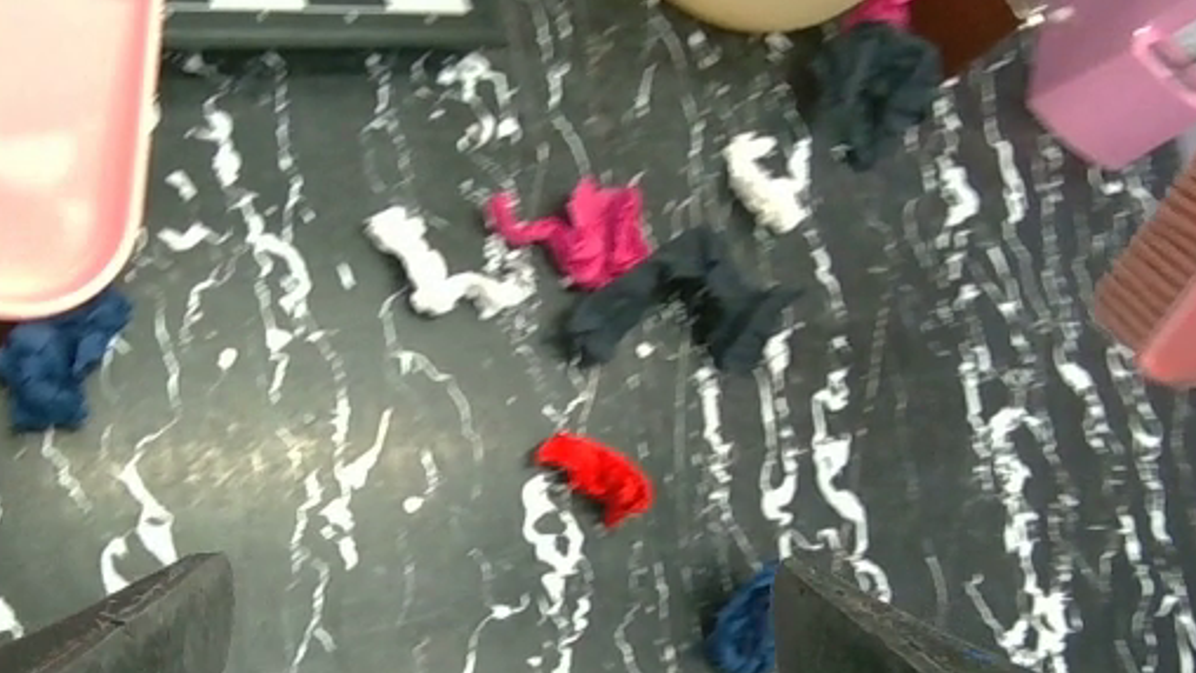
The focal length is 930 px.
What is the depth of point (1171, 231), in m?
0.44
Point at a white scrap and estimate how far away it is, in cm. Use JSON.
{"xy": [396, 231], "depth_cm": 37.0}
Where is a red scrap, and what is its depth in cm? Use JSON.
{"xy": [601, 471], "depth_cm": 39.4}
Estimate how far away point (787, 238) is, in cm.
48.0
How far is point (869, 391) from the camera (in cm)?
49.1
